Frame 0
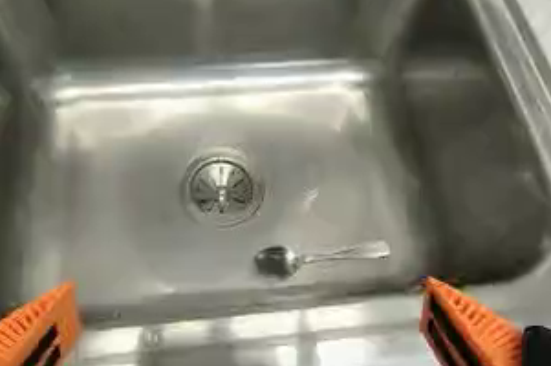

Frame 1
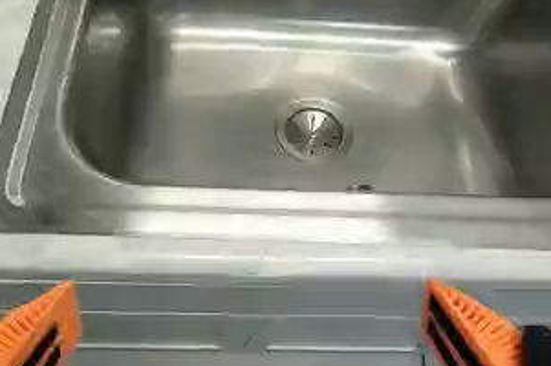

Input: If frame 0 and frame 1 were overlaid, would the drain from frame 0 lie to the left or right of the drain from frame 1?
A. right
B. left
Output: B
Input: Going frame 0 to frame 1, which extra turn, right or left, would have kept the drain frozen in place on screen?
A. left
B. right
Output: B
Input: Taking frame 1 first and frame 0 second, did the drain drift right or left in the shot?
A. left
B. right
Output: A
